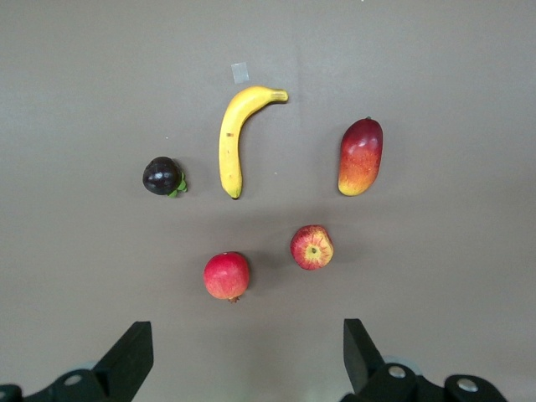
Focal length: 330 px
Should I tell a person facing the camera to turn to their left from the apple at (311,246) to find the small plain red fruit at (226,275)?
1) no
2) yes
-> 1
For an arm entering from the left edge of the camera's view, which of the apple or the small plain red fruit at (226,275) is first in line?
1) the apple
2) the small plain red fruit
-> 2
Using screen coordinates where y increases downward, is the dy needed to move a cursor from the banana to the small plain red fruit at (226,275) positive or negative?
1) negative
2) positive
-> 2
